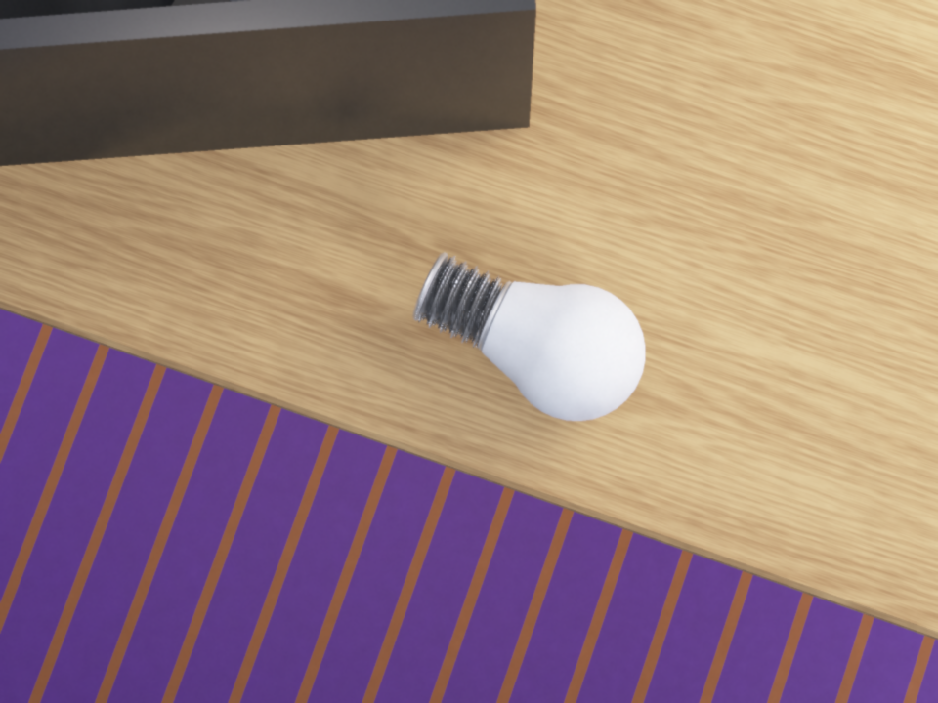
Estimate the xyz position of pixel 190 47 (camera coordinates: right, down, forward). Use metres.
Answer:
(-0.078, -0.086, 0.412)

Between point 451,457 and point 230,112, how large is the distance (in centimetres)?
13.8

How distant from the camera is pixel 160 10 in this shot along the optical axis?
403mm

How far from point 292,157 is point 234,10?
0.395 ft

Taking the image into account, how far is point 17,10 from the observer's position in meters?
0.475

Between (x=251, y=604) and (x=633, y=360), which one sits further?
(x=251, y=604)

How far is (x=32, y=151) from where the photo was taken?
50.7cm

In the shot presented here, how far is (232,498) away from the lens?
4.309ft

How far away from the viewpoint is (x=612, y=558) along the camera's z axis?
4.262 ft

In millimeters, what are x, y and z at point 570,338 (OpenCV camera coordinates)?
(32, -4, 465)

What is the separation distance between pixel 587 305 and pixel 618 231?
0.054 m

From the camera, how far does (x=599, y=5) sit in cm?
52.5

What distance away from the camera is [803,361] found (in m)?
0.508

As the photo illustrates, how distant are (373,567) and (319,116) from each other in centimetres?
85.9

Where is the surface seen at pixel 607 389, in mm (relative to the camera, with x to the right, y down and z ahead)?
(44, 12, 470)

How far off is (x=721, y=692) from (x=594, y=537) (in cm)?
17.4

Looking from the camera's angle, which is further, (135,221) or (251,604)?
(251,604)

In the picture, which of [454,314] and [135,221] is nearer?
[454,314]

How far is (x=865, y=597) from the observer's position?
49.8 centimetres

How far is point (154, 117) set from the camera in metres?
0.477

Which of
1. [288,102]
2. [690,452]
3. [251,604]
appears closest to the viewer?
[288,102]

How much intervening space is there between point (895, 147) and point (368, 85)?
0.191 metres

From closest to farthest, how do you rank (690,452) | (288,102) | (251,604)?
(288,102), (690,452), (251,604)
